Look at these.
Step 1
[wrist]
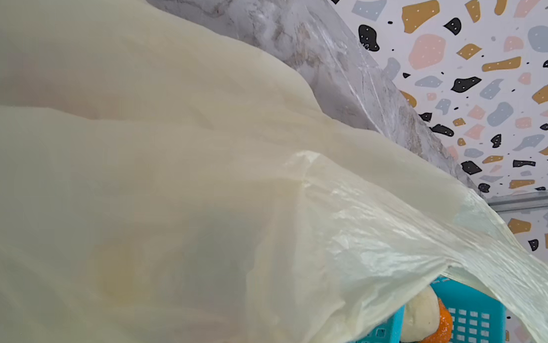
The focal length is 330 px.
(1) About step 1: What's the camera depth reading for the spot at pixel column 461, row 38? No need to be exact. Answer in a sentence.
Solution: The camera is 46 centimeters from the spot at pixel column 461, row 38.
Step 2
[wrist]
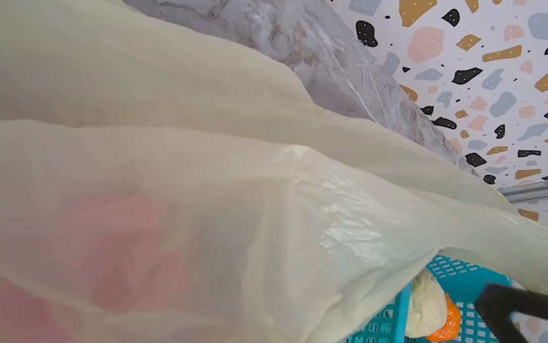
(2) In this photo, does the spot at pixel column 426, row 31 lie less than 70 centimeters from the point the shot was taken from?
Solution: Yes.
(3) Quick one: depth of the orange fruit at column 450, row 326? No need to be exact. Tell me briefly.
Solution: Somewhere near 39 centimeters.
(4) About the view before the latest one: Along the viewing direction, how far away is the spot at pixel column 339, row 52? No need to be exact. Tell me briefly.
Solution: Roughly 43 centimeters.
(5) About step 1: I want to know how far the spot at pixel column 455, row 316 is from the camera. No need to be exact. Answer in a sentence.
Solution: Its depth is about 43 centimeters.
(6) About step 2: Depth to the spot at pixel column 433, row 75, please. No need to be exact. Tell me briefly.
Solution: 53 centimeters or so.
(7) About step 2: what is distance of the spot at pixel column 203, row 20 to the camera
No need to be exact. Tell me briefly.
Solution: 31 centimeters, roughly.
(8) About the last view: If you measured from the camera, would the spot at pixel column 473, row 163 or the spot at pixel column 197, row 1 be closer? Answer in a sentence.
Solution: The closer one is the spot at pixel column 197, row 1.
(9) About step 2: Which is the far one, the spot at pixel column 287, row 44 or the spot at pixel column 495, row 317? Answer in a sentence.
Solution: The spot at pixel column 287, row 44 lies farther out.
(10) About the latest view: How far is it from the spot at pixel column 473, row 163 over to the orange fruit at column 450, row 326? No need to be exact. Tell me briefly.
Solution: Straight line: 44 centimeters.
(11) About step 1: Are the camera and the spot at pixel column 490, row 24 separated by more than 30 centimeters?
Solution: Yes.
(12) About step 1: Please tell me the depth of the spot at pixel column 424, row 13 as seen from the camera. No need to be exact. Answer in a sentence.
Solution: It's 44 centimeters away.
